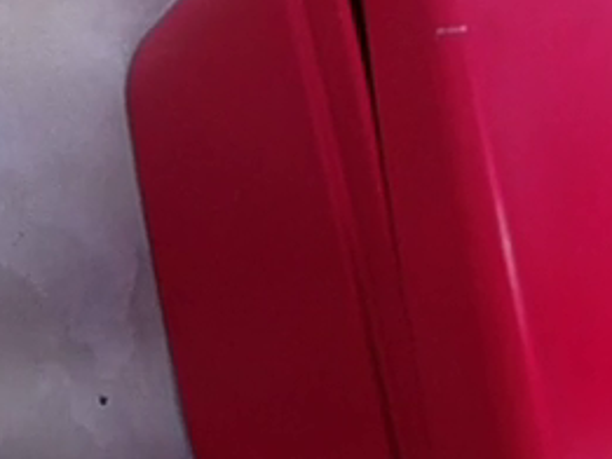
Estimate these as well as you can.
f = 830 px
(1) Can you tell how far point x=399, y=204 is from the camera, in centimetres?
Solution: 9.3 cm.
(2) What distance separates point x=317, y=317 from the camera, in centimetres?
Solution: 10.5 cm.
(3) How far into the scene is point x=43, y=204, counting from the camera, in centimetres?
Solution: 13.3 cm.
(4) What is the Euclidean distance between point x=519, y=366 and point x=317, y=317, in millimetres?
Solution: 30 mm.
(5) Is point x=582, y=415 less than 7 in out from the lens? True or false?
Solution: True.
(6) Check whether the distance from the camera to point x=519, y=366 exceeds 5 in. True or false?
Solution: False.
